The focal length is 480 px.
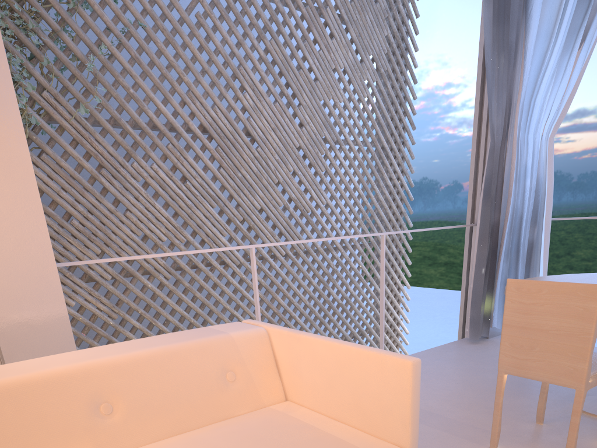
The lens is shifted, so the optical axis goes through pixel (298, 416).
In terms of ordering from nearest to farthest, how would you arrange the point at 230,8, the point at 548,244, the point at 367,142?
1. the point at 548,244
2. the point at 230,8
3. the point at 367,142

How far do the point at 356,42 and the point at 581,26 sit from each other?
2.41m

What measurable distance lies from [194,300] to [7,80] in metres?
2.24

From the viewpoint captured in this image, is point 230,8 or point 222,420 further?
point 230,8

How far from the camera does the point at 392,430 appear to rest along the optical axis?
79cm

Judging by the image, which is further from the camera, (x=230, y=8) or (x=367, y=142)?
(x=367, y=142)

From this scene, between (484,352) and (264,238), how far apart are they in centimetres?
195

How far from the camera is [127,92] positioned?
8.30ft

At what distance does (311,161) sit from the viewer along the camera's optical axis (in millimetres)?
3475

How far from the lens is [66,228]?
2.48 m

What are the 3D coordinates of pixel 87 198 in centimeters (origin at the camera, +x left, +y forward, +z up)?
(110, 251, 114)

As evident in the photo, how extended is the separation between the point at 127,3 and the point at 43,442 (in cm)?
274

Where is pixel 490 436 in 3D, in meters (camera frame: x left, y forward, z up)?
(-0.50, 1.25, -0.05)

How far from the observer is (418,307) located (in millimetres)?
10470

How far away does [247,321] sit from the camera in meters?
1.07

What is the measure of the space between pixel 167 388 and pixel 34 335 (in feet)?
1.38

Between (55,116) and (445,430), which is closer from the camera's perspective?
(445,430)

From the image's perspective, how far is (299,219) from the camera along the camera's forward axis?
11.6ft

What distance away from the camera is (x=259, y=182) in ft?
10.5

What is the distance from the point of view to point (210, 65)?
2845 mm

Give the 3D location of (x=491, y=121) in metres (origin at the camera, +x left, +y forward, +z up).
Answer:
(-0.71, 1.77, 1.09)

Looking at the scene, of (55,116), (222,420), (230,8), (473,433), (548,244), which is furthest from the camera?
(230,8)

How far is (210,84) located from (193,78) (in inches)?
52.0
